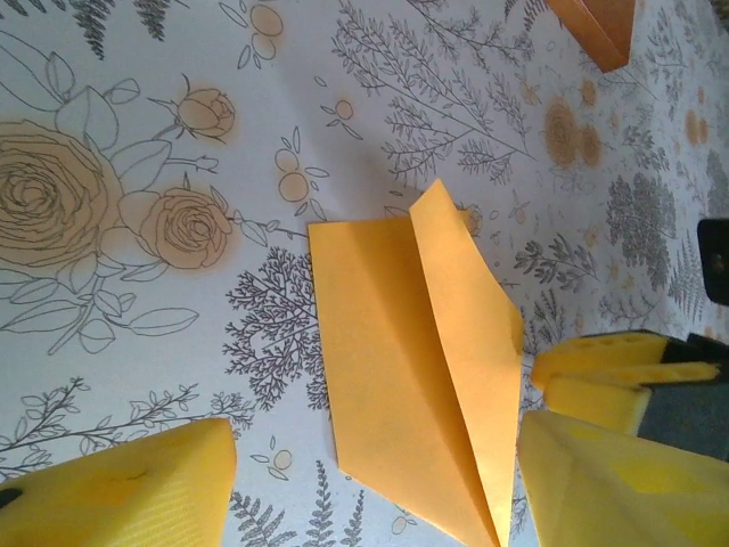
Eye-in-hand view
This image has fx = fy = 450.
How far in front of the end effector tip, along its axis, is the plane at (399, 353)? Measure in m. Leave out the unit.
0.091
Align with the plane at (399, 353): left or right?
right
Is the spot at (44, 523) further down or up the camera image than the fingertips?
down
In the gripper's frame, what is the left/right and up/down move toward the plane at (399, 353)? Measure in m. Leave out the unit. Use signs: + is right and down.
(0.011, 0.045)
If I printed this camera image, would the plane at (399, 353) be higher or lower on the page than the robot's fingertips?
higher
